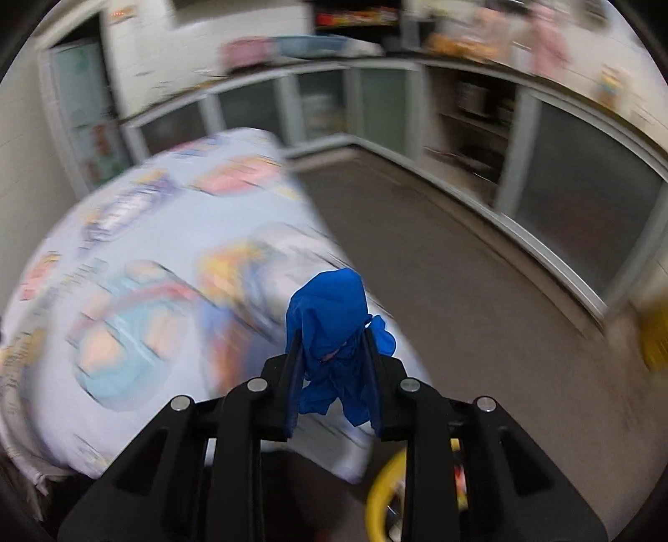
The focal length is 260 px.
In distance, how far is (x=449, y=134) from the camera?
113.4 centimetres

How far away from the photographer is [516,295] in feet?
2.592

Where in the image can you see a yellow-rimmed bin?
(386,496)

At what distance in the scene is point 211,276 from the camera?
0.226 m

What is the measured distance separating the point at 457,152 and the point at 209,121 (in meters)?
1.399

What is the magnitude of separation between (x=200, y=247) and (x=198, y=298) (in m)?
0.080

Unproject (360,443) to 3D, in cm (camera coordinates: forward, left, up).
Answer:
(13.4, -1.7, -10.8)

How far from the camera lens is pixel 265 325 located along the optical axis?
0.629ft

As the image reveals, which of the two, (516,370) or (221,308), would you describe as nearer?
(221,308)

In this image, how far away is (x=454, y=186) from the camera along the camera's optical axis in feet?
3.510

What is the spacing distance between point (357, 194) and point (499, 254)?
0.791 meters

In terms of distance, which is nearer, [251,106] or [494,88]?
[494,88]

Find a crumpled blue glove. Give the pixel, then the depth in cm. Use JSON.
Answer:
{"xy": [335, 328], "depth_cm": 11.1}

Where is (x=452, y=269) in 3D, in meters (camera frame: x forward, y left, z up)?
(0.917, -0.456, 0.008)

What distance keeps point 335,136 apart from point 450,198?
3.064 ft

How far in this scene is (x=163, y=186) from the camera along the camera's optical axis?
0.423m

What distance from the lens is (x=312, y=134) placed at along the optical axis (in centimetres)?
151.9

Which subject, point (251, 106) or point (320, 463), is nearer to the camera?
point (320, 463)

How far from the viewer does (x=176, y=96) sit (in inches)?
37.27
